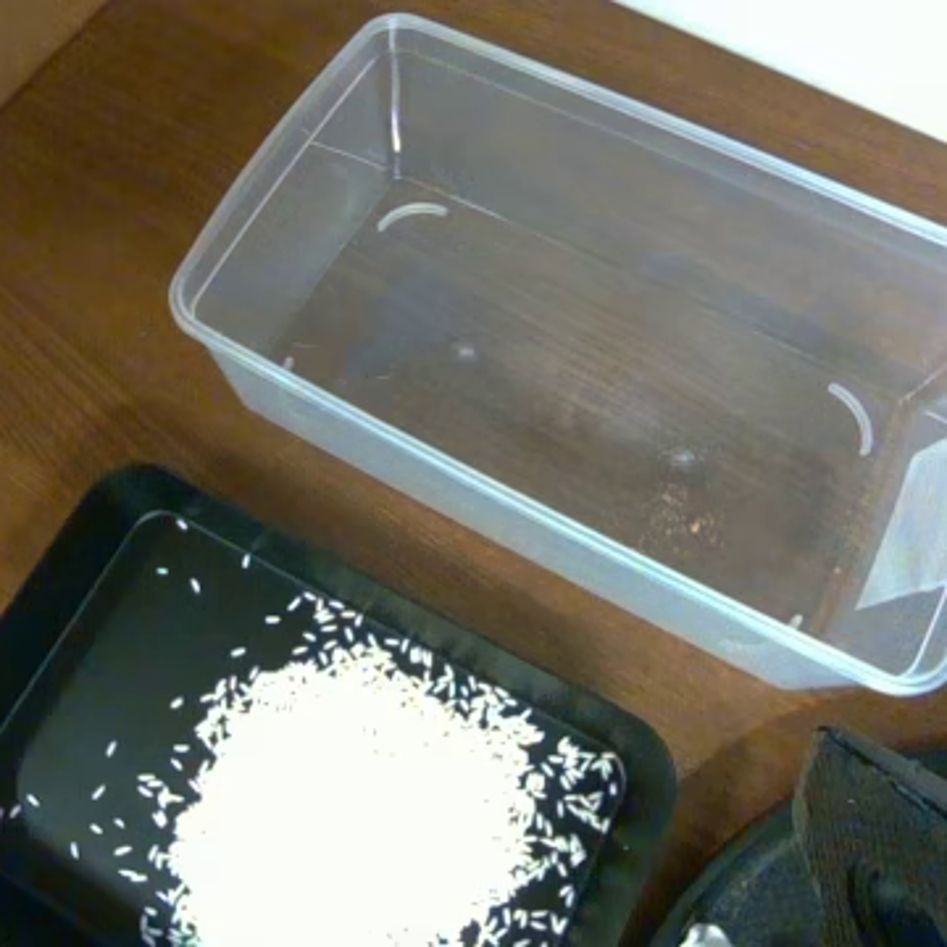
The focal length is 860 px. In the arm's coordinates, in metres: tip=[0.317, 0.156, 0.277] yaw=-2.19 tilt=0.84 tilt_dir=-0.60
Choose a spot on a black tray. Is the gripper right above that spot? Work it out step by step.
Black tray: pixel (111, 643)
Where the gripper would land: (407, 809)
Offset right in the picture: about -0.135 m
Offset up in the picture: about 0.070 m
Picture right, in the arm's axes = (cos(yaw), sin(yaw)) = (cos(-2.19), sin(-2.19)) = (-0.580, -0.814)
Picture up, in the arm's axes = (-sin(yaw), cos(yaw)) = (0.814, -0.580)
Move = offset right * picture right + offset up * picture up = -0.135 * (-0.580, -0.814) + 0.070 * (0.814, -0.580) = (0.135, 0.069) m
Target = tip + move = (0.317, 0.156) + (0.135, 0.069) = (0.452, 0.225) m
Distance to move = sqrt(0.135^2 + 0.069^2) = 0.152 m
Lined up (within 0.02 m)? 0.152 >= 0.02, so no
